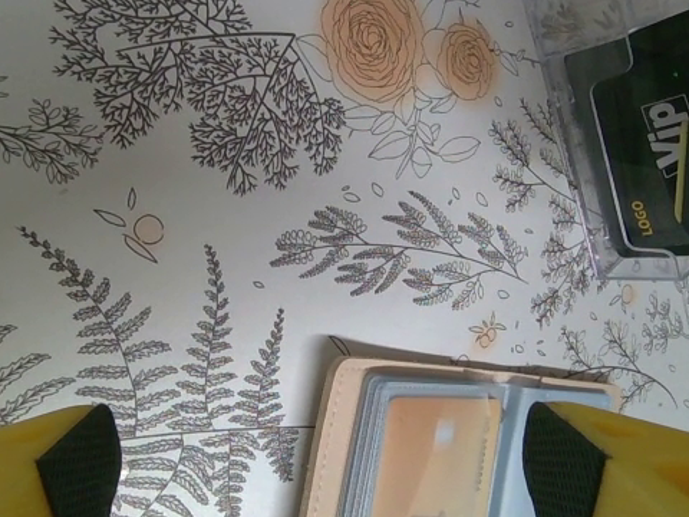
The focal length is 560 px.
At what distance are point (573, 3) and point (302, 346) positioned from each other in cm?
18.0

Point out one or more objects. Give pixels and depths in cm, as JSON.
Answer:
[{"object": "orange-tan credit card", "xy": [427, 483], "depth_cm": 18.0}, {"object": "tray", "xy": [592, 217], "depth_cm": 24.3}, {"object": "black VIP card", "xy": [649, 152], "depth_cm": 21.2}]

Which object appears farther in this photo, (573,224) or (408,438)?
(573,224)

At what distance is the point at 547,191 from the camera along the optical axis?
0.224 meters

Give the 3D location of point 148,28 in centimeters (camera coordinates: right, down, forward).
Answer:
(-4.8, -5.6, 13.0)

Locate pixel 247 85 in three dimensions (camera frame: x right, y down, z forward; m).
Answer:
(-0.026, -0.046, 0.146)

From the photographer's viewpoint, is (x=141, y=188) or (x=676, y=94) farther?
(x=676, y=94)

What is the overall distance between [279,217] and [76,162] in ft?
0.179

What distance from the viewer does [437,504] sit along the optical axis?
182 mm

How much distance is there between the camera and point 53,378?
123mm

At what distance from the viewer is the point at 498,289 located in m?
0.211

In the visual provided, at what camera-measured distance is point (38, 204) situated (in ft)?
0.389

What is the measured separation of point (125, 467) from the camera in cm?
13.4

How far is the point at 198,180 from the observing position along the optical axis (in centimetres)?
14.0

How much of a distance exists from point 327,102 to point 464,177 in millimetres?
61

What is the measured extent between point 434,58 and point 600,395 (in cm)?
15.6

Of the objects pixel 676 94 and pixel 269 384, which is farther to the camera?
pixel 676 94

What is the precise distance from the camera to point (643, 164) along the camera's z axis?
0.215m
